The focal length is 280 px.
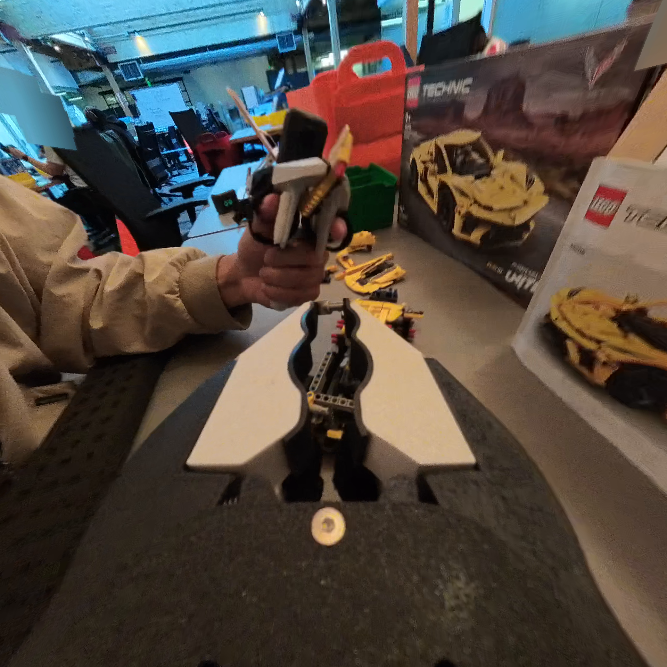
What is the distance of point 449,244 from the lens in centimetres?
50.7

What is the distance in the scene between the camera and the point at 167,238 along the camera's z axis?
1.19 metres

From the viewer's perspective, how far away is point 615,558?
0.19 m

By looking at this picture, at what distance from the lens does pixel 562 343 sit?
263 millimetres

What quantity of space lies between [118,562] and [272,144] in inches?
122.10

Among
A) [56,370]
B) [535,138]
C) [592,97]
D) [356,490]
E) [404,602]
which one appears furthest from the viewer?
[56,370]

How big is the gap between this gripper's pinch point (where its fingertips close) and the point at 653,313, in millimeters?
228

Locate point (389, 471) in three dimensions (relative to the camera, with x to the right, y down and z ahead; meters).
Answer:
(0.014, 0.033, 0.068)

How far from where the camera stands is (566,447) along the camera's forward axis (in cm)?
24.2

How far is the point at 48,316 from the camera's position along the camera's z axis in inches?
13.64

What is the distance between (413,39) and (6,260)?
5767mm

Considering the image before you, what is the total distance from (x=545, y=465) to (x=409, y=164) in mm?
546

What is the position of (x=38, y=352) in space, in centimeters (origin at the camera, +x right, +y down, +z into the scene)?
(-35.4, 2.3, 33.6)

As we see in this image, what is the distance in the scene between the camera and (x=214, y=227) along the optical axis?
85.5 cm

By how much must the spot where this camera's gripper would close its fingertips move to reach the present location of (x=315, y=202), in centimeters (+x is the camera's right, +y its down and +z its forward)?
(-1.2, -8.3, 5.8)

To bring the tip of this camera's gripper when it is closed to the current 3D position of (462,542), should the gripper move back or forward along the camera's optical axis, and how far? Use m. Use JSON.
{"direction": "back", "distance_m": 0.105}

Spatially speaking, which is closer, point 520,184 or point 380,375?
point 380,375

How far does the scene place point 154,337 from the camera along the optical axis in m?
0.37

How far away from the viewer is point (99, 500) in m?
0.25

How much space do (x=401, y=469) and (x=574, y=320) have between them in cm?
27.4

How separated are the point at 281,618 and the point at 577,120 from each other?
0.43 meters

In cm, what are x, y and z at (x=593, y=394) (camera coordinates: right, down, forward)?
(22.7, 5.4, 24.5)

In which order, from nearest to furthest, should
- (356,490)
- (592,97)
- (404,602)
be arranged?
(404,602) < (356,490) < (592,97)

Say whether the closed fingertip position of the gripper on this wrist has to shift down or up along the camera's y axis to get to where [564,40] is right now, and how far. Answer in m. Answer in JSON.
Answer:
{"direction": "up", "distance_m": 0.269}

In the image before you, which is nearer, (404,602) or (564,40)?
(404,602)

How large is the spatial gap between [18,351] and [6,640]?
26.7cm

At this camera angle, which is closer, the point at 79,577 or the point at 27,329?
the point at 79,577
